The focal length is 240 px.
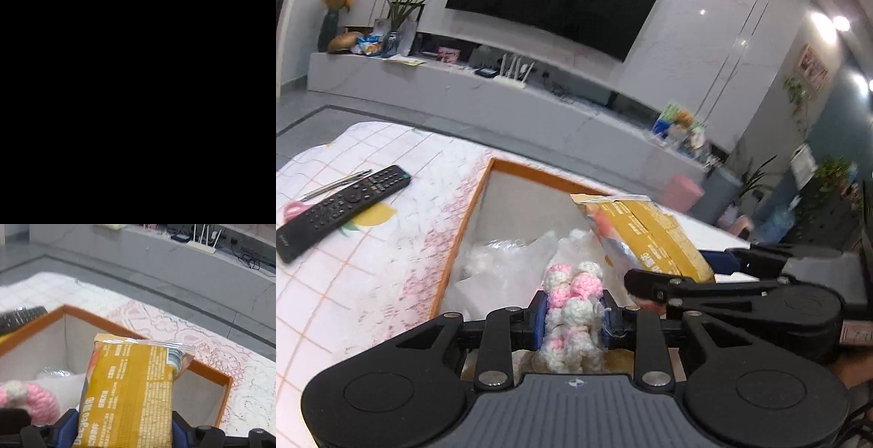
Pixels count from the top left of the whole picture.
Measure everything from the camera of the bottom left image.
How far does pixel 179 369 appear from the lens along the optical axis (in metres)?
0.150

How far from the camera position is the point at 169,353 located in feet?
0.502

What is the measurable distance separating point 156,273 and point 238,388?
4.693 ft

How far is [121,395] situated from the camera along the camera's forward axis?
126mm

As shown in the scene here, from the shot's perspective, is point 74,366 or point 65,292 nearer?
point 74,366

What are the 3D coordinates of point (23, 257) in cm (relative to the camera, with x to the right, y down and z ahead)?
(-92.3, -66.0, 178.4)

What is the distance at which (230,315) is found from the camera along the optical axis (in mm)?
1497

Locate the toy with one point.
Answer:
(29, 395)

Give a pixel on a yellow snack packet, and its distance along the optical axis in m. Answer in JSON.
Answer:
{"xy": [131, 395], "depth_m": 0.126}

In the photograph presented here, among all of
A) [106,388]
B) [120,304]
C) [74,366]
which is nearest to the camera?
[106,388]

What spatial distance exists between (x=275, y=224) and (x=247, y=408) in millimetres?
1550

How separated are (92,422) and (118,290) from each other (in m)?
1.436

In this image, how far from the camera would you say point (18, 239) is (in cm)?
216.6

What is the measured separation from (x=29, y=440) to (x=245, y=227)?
180.4cm

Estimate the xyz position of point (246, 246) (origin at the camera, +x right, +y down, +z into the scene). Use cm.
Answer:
(77.7, -65.1, 155.7)

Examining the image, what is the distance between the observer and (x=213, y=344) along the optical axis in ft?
1.550

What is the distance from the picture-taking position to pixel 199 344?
46.8cm

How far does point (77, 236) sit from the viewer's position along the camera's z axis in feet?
6.108

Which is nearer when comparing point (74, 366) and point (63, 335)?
point (63, 335)
